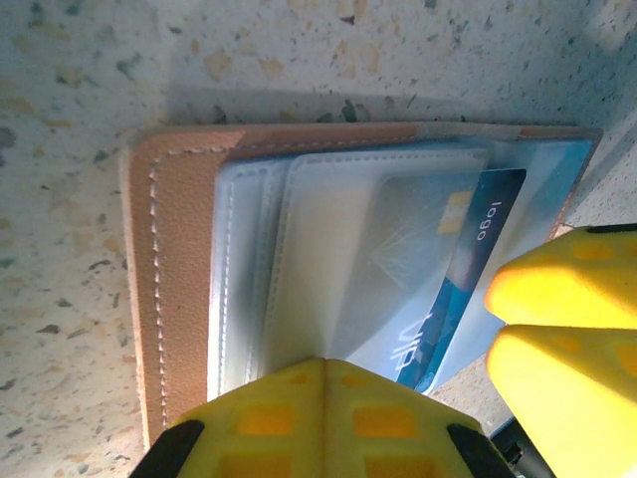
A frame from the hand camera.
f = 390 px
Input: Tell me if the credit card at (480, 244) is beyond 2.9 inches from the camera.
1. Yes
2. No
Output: 1. Yes
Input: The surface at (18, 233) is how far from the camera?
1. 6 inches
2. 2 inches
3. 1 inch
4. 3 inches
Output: 2. 2 inches
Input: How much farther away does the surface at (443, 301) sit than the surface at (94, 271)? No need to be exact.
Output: 2 inches
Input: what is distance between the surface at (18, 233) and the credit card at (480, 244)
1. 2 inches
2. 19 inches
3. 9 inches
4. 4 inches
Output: 4. 4 inches
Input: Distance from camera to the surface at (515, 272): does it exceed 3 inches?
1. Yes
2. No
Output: 1. Yes
